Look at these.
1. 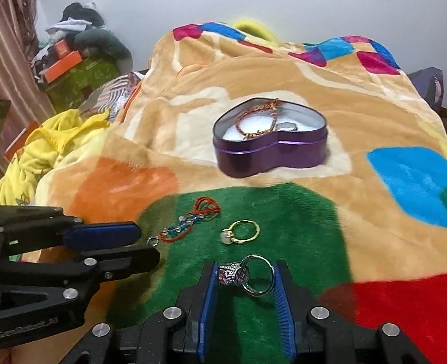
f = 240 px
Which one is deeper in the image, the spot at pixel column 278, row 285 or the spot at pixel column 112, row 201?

the spot at pixel column 112, row 201

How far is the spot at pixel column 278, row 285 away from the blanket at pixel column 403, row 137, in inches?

8.5 inches

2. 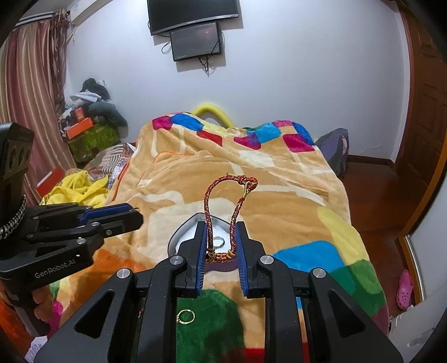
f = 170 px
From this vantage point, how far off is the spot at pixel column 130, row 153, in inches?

37.8 inches

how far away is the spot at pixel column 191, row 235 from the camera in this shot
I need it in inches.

9.8 inches

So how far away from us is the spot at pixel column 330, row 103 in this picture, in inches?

44.2 inches

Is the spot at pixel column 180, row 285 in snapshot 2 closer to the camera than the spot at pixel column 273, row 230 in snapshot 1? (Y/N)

Y

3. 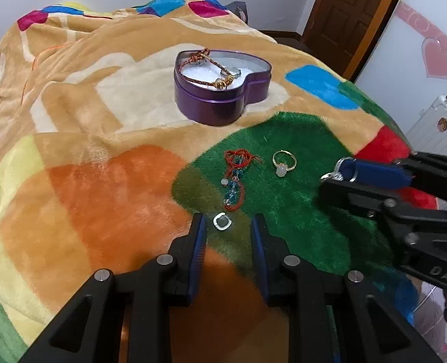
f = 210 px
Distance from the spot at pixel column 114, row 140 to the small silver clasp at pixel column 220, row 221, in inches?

3.9 inches

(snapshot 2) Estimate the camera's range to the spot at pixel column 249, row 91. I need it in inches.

49.0 inches

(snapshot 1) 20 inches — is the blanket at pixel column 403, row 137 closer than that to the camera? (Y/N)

Y

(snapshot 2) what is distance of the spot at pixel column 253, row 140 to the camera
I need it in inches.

28.0 inches

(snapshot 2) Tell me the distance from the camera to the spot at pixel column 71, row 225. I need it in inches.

4.7 inches

